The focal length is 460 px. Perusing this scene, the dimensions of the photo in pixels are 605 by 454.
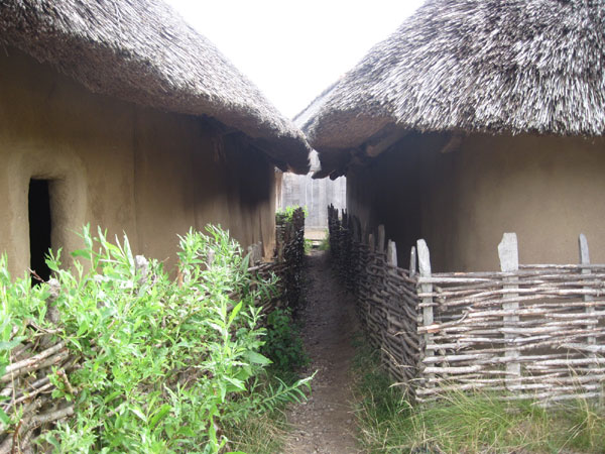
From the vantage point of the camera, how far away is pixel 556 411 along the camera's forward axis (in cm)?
301

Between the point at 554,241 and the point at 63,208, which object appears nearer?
the point at 63,208

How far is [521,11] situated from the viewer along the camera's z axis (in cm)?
358

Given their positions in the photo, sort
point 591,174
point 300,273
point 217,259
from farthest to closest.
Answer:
point 300,273
point 591,174
point 217,259

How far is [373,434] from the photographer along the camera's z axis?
3.15 metres

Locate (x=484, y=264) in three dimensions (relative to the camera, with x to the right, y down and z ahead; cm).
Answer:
(147, 30, 374)

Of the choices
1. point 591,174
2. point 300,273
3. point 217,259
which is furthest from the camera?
point 300,273

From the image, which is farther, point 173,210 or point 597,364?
point 173,210

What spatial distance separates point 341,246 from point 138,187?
5.86 meters

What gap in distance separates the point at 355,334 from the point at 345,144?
7.33 ft

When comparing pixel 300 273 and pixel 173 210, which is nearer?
pixel 173 210

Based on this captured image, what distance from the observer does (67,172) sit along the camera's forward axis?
9.18ft

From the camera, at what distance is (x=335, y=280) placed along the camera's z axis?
9188 mm

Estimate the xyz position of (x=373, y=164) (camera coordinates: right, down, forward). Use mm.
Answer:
(1152, -1005, 7523)

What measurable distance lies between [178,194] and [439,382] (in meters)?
2.69

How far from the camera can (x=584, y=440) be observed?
2701mm

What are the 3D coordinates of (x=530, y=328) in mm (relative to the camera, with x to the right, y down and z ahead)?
(1504, 667, 3057)

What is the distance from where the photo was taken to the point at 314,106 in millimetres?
12258

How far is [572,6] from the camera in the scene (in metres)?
3.54

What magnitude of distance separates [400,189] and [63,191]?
4.19m

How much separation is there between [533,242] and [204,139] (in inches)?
132

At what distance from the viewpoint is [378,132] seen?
4.98 m

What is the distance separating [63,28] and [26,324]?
4.54 ft
